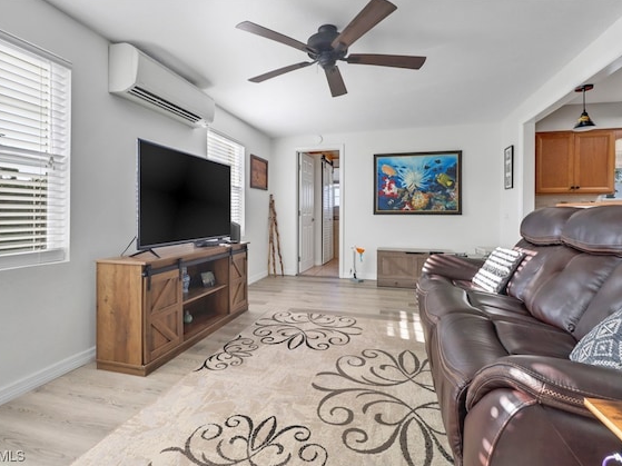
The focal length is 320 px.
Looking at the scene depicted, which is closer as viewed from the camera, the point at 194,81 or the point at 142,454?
the point at 142,454

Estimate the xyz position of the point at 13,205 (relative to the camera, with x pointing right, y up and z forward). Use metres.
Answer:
(-1.75, 0.16, 1.84)

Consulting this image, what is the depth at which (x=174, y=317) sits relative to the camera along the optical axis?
236 centimetres

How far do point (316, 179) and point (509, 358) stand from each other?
591cm

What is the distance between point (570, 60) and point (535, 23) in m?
0.88

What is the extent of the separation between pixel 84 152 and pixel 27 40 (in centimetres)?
68

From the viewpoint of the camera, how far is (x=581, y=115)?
13.1 feet

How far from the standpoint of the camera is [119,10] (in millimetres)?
2079

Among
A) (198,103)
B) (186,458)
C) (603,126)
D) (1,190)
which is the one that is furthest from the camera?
(603,126)

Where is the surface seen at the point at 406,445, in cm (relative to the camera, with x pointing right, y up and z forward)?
(43, -96, 146)

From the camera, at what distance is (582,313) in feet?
5.01

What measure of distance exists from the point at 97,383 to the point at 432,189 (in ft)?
15.5

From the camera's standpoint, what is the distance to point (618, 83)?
3.62 metres

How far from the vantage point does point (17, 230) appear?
1.86m

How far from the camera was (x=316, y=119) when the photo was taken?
451 cm

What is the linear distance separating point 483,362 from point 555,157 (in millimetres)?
4441

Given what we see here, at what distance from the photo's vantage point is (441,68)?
300 centimetres

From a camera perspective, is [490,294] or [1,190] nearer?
[1,190]

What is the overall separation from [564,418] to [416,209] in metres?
4.55

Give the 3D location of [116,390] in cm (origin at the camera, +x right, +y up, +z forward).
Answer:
(-116, -94, 189)

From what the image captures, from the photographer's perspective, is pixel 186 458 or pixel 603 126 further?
pixel 603 126

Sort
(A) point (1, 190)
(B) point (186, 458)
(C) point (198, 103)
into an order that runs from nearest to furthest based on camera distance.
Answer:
(B) point (186, 458) → (A) point (1, 190) → (C) point (198, 103)

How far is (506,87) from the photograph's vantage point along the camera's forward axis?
347 centimetres
